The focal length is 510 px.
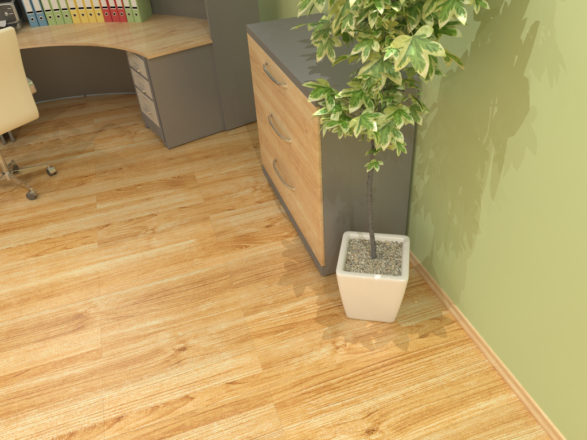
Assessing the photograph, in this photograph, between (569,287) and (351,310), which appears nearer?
(569,287)

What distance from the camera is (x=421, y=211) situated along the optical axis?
2.42 metres

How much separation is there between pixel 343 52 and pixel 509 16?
0.96 metres

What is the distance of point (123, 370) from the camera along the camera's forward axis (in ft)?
7.23

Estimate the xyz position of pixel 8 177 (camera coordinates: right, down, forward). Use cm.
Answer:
(-191, -28, 342)

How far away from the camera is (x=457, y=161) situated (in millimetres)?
2024

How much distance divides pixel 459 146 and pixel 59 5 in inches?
139

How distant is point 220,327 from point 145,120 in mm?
2245

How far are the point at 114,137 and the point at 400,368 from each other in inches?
116

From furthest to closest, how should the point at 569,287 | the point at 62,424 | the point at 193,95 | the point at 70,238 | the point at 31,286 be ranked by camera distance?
1. the point at 193,95
2. the point at 70,238
3. the point at 31,286
4. the point at 62,424
5. the point at 569,287

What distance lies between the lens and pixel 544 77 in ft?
4.86

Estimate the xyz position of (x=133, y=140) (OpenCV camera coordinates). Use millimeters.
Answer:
(-1247, -622, 3957)

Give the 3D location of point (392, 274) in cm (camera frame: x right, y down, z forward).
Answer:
(42, 23, 215)

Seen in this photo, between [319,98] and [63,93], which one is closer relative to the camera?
[319,98]

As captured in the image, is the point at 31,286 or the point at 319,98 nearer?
the point at 319,98

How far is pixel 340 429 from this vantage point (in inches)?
75.7

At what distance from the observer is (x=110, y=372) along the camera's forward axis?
7.22 ft

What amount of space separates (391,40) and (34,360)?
2.01m

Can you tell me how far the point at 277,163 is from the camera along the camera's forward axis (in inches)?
116

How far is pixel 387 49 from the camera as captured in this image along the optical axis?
143 centimetres

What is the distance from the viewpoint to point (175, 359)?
7.33 ft

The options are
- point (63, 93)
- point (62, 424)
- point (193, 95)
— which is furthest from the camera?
point (63, 93)

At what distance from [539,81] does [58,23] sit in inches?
153
